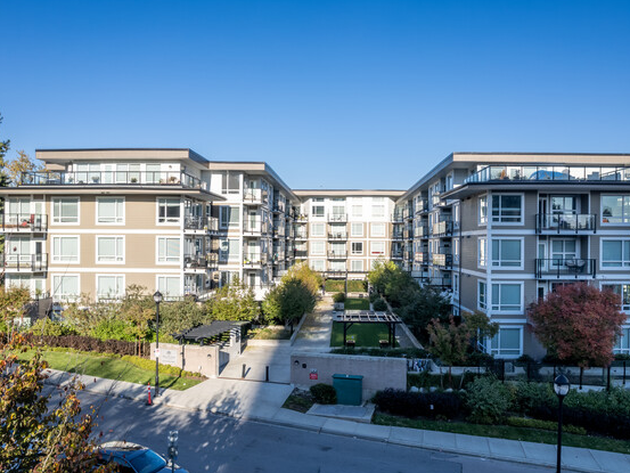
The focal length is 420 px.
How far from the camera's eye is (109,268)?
30638mm

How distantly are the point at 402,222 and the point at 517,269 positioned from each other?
3398 centimetres

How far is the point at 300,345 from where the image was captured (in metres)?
30.0

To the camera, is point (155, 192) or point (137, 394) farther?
point (155, 192)

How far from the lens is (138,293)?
2790cm

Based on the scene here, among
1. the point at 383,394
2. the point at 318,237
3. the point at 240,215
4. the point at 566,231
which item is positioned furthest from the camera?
the point at 318,237

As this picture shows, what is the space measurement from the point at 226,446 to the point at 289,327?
19.2 meters

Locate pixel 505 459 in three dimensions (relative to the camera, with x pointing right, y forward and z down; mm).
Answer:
(6671, 14785, 7825)

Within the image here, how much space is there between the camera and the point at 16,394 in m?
6.27

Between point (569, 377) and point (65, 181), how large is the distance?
35.2m

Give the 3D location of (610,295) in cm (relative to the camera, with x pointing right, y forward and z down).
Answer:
(1513, 2149, 304)

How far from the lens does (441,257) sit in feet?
117

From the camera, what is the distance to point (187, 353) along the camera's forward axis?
2346 centimetres

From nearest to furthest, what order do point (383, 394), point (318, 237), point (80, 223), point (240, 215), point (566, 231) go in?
point (383, 394) → point (566, 231) → point (80, 223) → point (240, 215) → point (318, 237)

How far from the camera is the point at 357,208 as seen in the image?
62783mm

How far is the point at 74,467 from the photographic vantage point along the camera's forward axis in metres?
6.10

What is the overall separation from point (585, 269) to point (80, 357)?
100 feet

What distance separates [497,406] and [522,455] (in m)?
2.70

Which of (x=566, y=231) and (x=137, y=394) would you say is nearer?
(x=137, y=394)

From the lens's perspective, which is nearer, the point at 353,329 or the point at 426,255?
the point at 353,329

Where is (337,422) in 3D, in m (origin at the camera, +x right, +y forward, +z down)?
(0.95, 17.67, 7.73)

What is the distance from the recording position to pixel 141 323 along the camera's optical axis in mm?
25197

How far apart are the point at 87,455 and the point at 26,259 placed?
99.4ft
